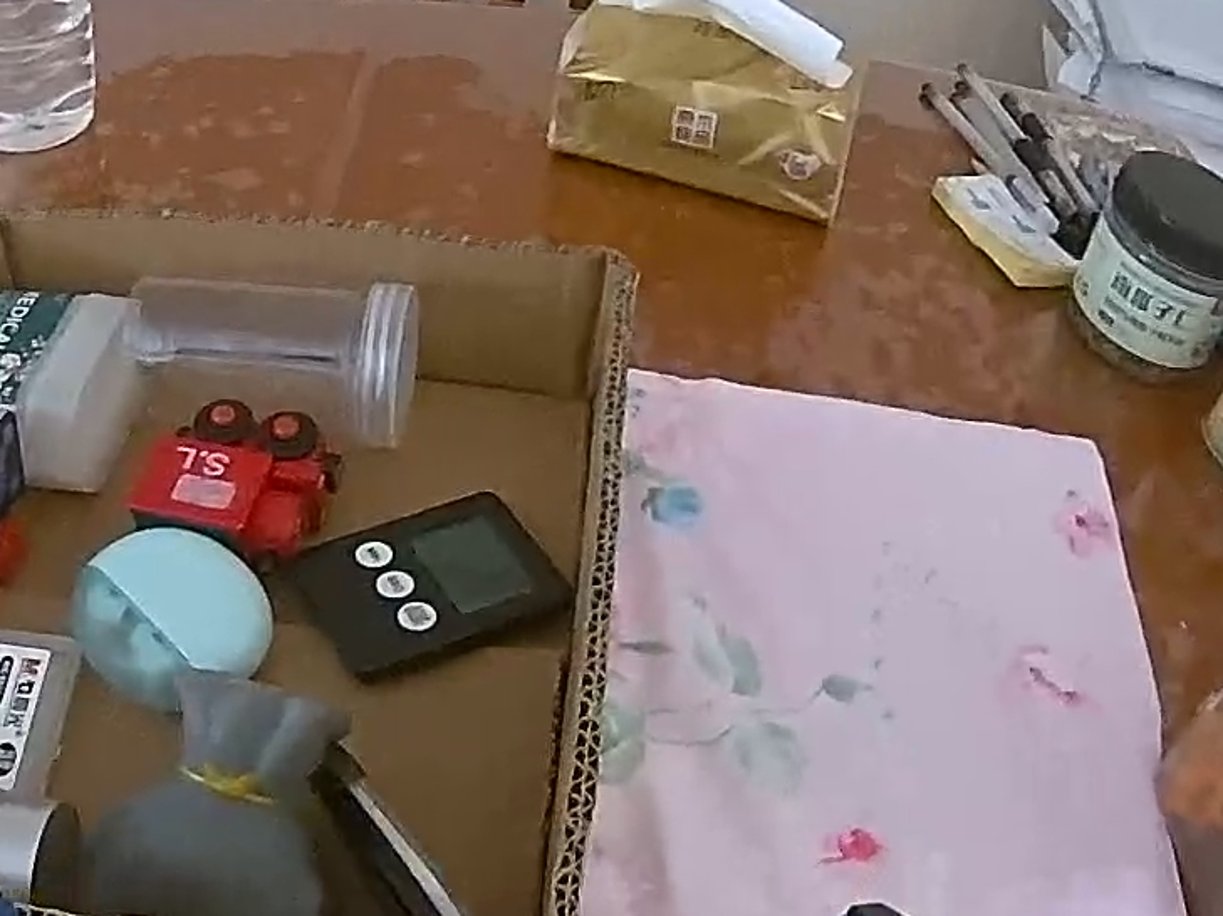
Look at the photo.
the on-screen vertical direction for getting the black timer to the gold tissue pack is up
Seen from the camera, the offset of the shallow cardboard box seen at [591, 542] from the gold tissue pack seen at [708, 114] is 7.8 centimeters left, 19.5 centimeters down and 17.8 centimeters back.
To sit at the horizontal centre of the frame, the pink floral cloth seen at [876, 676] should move left.
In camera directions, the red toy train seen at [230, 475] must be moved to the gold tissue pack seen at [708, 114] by 17.6 centimeters right, 17.2 centimeters up and 13.4 centimeters forward.
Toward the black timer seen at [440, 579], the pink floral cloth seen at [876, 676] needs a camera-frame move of 13.5 centimeters left, 2.9 centimeters up and 1.6 centimeters back.
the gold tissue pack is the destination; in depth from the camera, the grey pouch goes farther
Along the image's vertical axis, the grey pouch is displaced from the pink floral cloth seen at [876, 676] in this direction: down.
